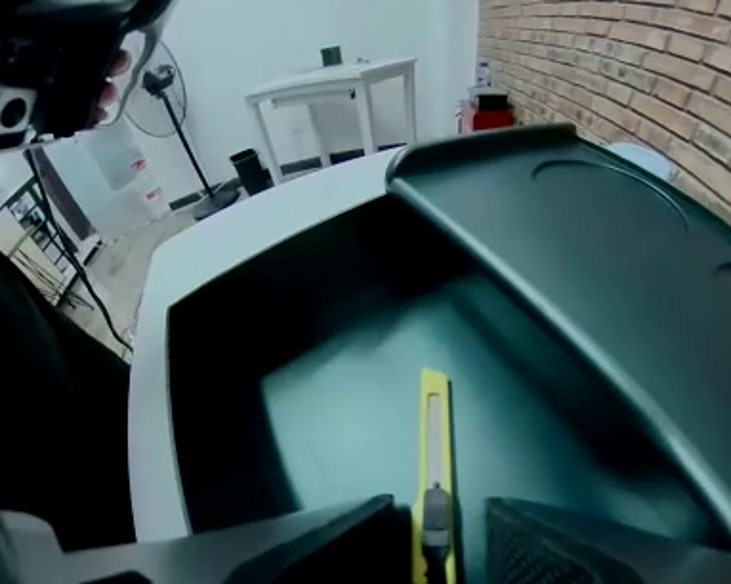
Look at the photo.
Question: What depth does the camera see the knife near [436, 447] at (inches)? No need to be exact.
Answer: approx. 4in

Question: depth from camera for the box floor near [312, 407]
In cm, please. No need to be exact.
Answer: approx. 13cm

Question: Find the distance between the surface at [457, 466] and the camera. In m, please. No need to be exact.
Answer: approx. 0.10m

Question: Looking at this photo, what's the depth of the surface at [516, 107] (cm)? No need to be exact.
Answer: approx. 116cm

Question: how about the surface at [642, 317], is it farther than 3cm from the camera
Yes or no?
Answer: yes

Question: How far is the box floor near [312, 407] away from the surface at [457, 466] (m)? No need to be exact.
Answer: approx. 0.07m

